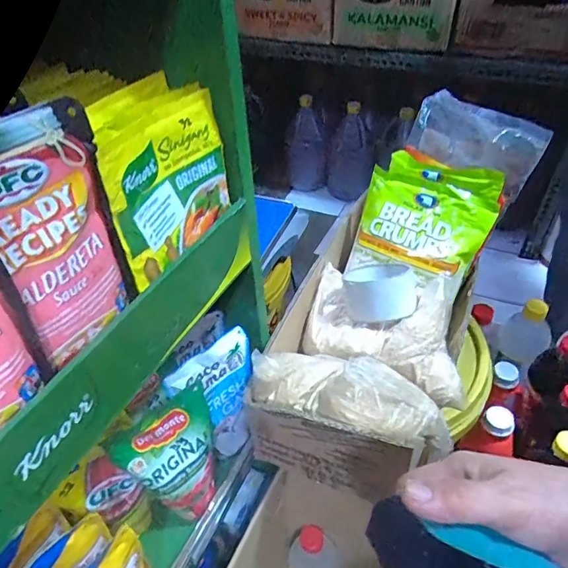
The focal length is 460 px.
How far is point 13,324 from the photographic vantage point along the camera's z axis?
227mm

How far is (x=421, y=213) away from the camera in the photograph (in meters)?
0.574

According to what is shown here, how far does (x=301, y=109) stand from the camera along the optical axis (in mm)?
1435

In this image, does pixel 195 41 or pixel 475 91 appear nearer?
pixel 195 41

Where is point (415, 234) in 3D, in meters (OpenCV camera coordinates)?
(0.164, -0.062, 0.573)

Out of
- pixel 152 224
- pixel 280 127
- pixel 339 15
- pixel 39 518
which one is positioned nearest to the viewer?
pixel 152 224

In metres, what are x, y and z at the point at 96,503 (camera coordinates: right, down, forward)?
(-0.176, 0.206, 0.430)

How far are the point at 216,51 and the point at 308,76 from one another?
1052 mm

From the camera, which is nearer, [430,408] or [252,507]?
[430,408]

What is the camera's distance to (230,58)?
1.001 feet

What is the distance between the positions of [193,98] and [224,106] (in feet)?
0.079

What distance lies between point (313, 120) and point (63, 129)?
1.308 meters

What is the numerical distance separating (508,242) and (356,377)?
1.008 meters

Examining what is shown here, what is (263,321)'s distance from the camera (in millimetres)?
476

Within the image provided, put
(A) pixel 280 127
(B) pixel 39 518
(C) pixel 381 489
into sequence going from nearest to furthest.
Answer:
(B) pixel 39 518 → (C) pixel 381 489 → (A) pixel 280 127

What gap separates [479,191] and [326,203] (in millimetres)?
1003

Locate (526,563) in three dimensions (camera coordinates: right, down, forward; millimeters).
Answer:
(123, 142, 233)

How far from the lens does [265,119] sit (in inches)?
61.27

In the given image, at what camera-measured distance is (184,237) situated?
0.326 m

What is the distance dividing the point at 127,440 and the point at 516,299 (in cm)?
99.7

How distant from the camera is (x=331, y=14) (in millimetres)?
1028

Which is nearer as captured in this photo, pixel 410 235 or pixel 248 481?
pixel 410 235

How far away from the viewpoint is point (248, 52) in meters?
1.295
